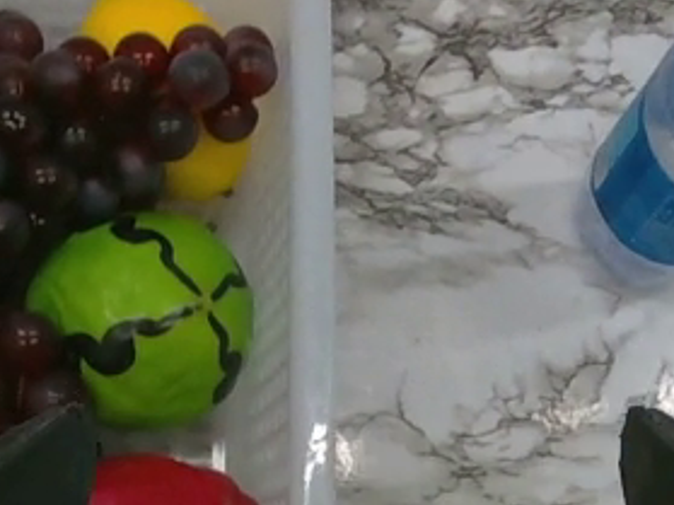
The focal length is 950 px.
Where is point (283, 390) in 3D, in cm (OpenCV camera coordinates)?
(-1.7, 4.4, 30.0)

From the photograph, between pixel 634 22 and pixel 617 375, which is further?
pixel 634 22

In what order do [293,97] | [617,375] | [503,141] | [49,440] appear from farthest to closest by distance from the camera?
[503,141]
[617,375]
[293,97]
[49,440]

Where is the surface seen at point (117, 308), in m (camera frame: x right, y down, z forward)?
(-0.072, 0.019, 0.318)

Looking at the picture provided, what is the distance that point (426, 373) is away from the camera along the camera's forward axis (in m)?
0.401

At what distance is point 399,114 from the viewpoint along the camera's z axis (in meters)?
0.439

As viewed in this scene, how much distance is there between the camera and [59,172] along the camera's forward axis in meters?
0.321

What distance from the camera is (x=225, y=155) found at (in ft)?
1.211

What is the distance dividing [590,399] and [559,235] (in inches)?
2.95

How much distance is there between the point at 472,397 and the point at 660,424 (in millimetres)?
272

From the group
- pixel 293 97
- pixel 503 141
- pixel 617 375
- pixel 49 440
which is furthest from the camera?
pixel 503 141

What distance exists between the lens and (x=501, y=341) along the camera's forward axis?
406 mm

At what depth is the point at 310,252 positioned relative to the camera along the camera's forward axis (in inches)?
12.03

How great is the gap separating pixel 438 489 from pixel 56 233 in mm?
181

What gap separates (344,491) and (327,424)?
0.346 ft

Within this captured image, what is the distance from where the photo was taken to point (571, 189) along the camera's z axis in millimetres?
429

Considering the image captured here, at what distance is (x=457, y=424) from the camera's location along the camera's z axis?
39.4 cm

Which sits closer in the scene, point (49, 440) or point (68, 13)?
point (49, 440)

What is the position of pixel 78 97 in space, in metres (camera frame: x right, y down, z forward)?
(-0.086, -0.051, 0.325)

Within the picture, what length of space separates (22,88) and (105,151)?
0.108 ft

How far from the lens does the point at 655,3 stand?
0.461m

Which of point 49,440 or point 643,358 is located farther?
point 643,358

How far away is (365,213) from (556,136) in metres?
0.097
